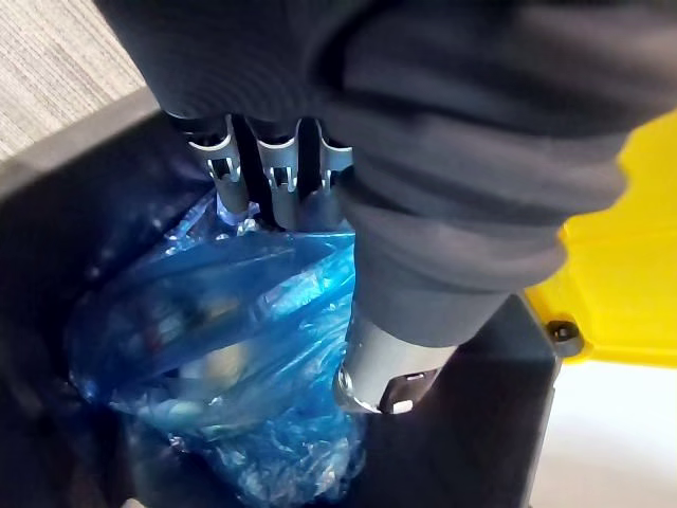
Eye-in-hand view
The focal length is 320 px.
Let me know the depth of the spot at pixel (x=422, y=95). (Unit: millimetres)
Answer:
Roughly 49mm from the viewpoint.
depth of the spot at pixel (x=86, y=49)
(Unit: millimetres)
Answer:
Approximately 385mm.
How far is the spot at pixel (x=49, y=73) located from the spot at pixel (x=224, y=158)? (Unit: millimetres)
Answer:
Best guess: 427mm.
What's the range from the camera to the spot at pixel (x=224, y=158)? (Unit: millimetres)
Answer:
It's 116mm away.
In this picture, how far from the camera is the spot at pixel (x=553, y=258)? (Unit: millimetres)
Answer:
Around 64mm.
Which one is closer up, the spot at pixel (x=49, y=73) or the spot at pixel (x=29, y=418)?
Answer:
Going with the spot at pixel (x=29, y=418).
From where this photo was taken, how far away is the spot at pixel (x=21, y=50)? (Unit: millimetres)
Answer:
Close to 349mm.
